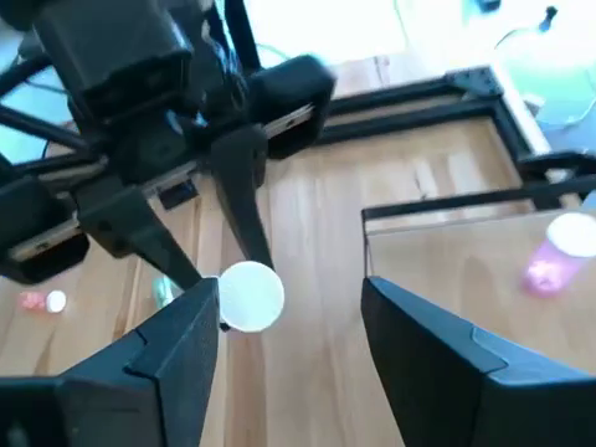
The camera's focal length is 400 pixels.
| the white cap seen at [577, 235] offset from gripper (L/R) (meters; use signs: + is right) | +0.165 |
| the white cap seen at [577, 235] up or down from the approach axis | down |
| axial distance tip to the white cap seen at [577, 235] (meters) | 0.108 |
